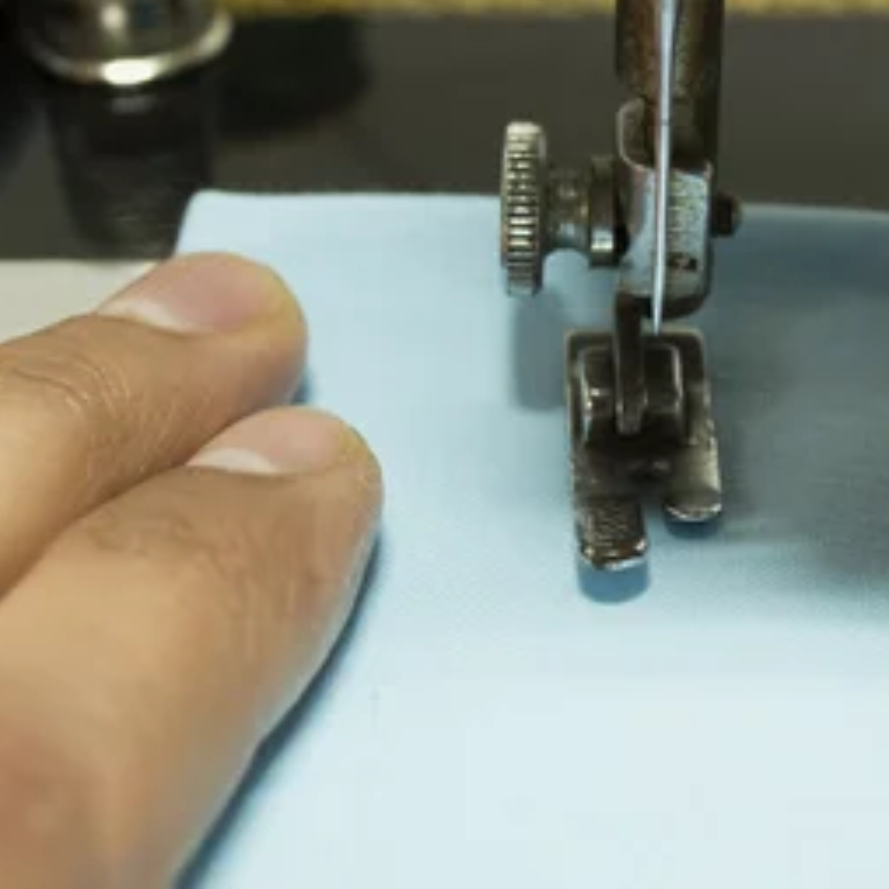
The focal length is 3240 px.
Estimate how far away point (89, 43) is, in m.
0.299
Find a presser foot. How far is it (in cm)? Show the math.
Pixel: (638, 435)
Endpoints: (628, 568), (635, 309)
Size in the image = √((635 - 628)² + (568 - 309)²) = 259 px
Physical size ≈ 1.9 cm
Depth = focal length · physical size / size in the image = 3240 · 1.9 / 259 = 23.8 cm
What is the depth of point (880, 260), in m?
0.267
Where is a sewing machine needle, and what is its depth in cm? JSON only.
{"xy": [663, 145], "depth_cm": 23.0}
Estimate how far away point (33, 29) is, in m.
0.306
